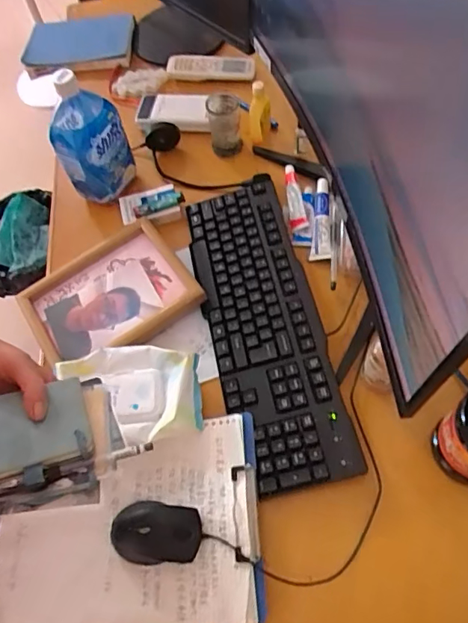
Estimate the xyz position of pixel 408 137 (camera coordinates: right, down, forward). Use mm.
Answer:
(368, -368, 1037)

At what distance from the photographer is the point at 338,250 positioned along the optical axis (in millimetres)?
713

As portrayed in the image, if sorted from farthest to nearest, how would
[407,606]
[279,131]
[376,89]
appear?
[376,89]
[279,131]
[407,606]

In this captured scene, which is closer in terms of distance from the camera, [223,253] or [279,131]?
[223,253]

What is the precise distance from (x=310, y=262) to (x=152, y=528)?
41.3 centimetres

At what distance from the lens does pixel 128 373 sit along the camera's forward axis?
61.2 centimetres

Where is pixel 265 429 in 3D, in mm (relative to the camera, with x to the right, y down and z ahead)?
(37, 141, 584)

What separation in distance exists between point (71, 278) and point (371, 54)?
713 mm

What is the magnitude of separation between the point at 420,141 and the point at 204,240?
58.6 centimetres

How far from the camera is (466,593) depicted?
52.5cm

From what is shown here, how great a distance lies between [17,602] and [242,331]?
399 mm

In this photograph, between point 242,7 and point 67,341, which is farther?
point 242,7

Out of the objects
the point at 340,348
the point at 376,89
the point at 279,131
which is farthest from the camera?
the point at 376,89

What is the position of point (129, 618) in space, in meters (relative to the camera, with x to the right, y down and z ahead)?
(-0.110, 0.323, 0.518)

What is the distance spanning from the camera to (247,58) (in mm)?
954

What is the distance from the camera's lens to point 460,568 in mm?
539

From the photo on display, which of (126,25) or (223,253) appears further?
(126,25)

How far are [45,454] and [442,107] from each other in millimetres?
935

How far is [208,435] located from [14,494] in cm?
22.7

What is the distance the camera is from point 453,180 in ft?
3.432

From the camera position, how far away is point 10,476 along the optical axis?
1.420 feet

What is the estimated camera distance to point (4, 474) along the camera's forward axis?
0.426m

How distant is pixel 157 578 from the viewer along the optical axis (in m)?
0.533
